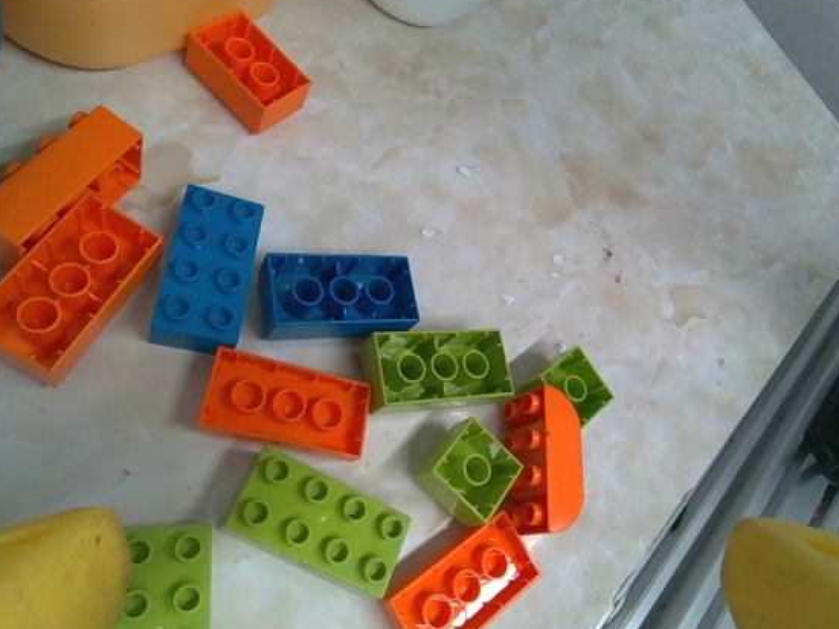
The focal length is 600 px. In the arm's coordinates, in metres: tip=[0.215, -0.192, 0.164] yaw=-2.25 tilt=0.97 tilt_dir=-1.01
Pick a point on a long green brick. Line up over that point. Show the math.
Long green brick: at (318, 519)
Where the gripper would land: (245, 579)
Gap right in the picture ≈ 0.020 m
Gap up in the picture ≈ 0.020 m
Picture right, in the arm's axes = (cos(yaw), sin(yaw)) = (cos(-2.25), sin(-2.25)) = (-0.628, -0.778)
Picture up, in the arm's axes = (-sin(yaw), cos(yaw)) = (0.778, -0.628)
Move = gap right * picture right + gap up * picture up = 0.020 * (-0.628, -0.778) + 0.020 * (0.778, -0.628) = (0.003, -0.028) m
Goal = tip + move = (0.215, -0.192) + (0.003, -0.028) = (0.218, -0.220) m
Length of the move = sqrt(0.003^2 + (-0.028)^2) = 0.028 m
Lined up before moving (within 0.02 m)? 0.028 >= 0.02, so no
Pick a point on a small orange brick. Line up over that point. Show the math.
Small orange brick: at (250, 70)
Where the gripper would land: (245, 579)
Gap right in the picture ≈ -0.032 m
Gap up in the picture ≈ 0.211 m
Picture right, in the arm's axes = (cos(yaw), sin(yaw)) = (cos(-2.25), sin(-2.25)) = (-0.628, -0.778)
Picture up, in the arm's axes = (-sin(yaw), cos(yaw)) = (0.778, -0.628)
Move = gap right * picture right + gap up * picture up = -0.032 * (-0.628, -0.778) + 0.211 * (0.778, -0.628) = (0.184, -0.108) m
Goal = tip + move = (0.215, -0.192) + (0.184, -0.108) = (0.399, -0.300) m
Length of the move = sqrt(0.184^2 + (-0.108)^2) = 0.213 m
Lined up before moving (within 0.02 m)? 0.213 >= 0.02, so no
